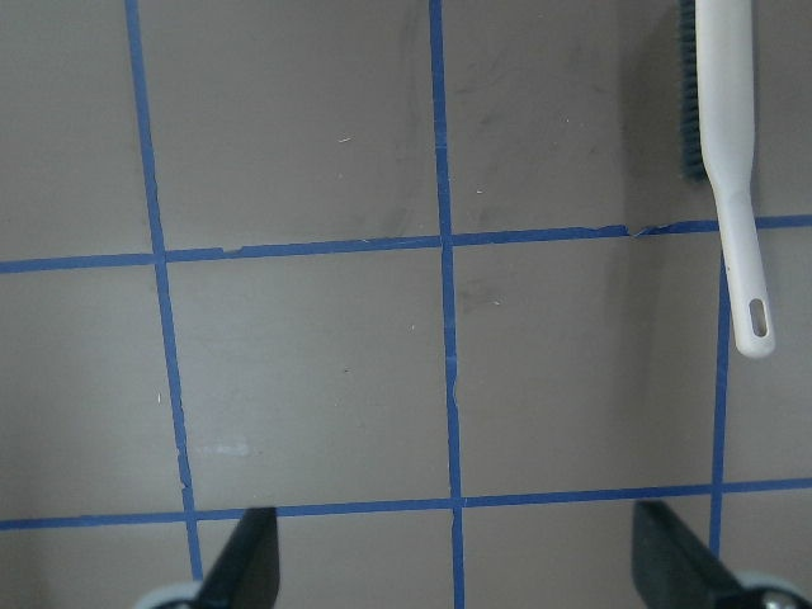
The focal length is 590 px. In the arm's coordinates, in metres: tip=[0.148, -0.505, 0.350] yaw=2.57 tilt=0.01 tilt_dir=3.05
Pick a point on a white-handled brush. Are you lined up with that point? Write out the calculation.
White-handled brush: pixel (723, 22)
Going straight down, the gripper lands at: (423, 332)
Gap right in the image: about 0.215 m
Gap up in the image: about 0.228 m
Image right, in the arm's axes = (cos(yaw), sin(yaw)) = (cos(2.57), sin(2.57)) = (-0.841, 0.541)
Image up, in the arm's axes = (-sin(yaw), cos(yaw)) = (-0.541, -0.841)
Move = gap right * image right + gap up * image up = 0.215 * (-0.841, 0.541) + 0.228 * (-0.541, -0.841) = (-0.304, -0.075) m
New position = tip + move = (0.148, -0.505) + (-0.304, -0.075) = (-0.156, -0.580) m
Length of the move = sqrt((-0.304)^2 + (-0.075)^2) = 0.313 m
Lined up (within 0.02 m)? 0.313 >= 0.02, so no
